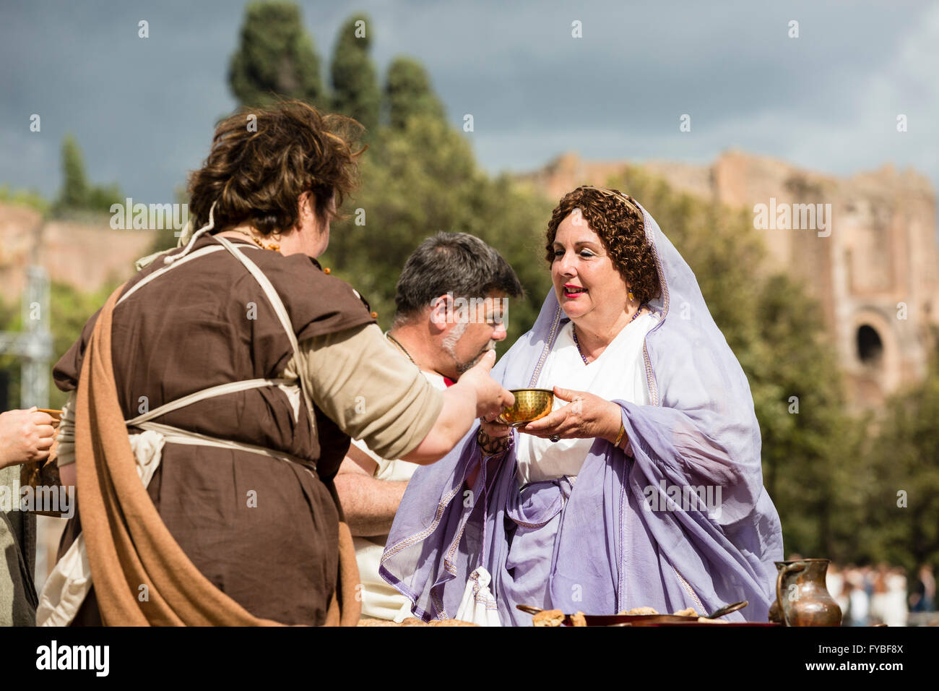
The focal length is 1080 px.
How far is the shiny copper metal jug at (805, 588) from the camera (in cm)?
304.1
